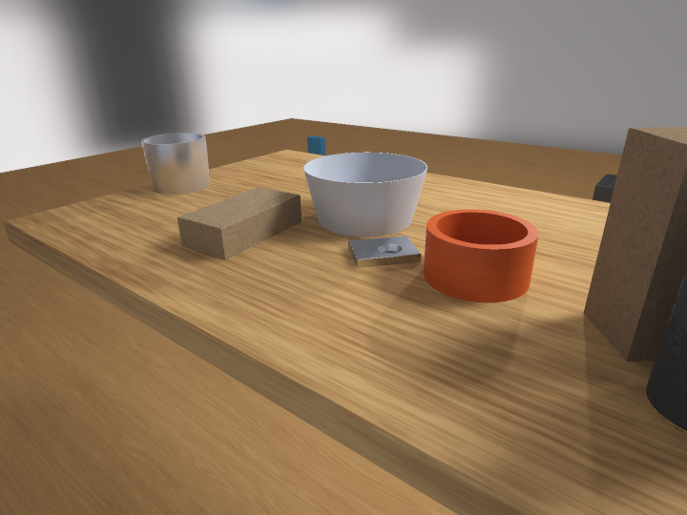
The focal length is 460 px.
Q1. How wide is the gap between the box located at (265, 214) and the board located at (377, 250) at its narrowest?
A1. ~9.0 cm

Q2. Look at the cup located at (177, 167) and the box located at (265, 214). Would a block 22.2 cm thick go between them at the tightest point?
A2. no

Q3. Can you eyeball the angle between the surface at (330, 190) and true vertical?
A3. ~12 degrees

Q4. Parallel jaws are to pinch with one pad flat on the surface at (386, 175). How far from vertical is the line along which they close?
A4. ~77 degrees

